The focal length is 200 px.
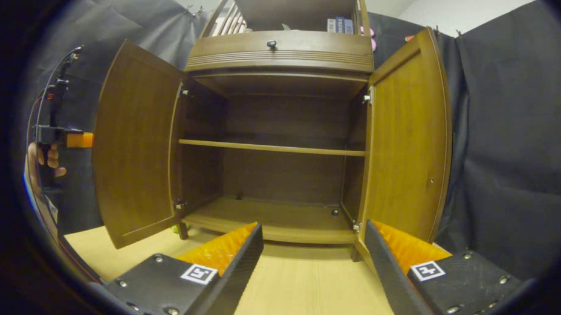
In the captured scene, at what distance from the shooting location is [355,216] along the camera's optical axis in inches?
21.02

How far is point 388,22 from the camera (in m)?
0.76

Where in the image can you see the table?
[311, 303]

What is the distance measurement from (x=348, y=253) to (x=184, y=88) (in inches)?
30.95

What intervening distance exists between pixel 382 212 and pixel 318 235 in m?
0.27

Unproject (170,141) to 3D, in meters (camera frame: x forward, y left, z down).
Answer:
(0.491, 0.316, -0.045)

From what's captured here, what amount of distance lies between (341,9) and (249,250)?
104.6 cm

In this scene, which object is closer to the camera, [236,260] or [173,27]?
[236,260]

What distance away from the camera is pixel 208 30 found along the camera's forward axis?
524mm

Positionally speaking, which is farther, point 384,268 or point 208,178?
point 208,178

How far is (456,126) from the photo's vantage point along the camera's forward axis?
2.334 ft

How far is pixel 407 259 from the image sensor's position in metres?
0.08

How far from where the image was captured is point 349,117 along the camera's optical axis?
2.412ft

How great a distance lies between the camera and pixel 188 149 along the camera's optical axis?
584mm

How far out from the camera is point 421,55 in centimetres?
19.6

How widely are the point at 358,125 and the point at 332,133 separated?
0.20 meters

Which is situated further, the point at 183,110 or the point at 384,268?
the point at 183,110

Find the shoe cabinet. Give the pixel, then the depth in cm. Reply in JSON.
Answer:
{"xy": [278, 123], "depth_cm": 80.3}

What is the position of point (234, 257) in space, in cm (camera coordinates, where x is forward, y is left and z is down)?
(9.9, 3.0, 6.7)
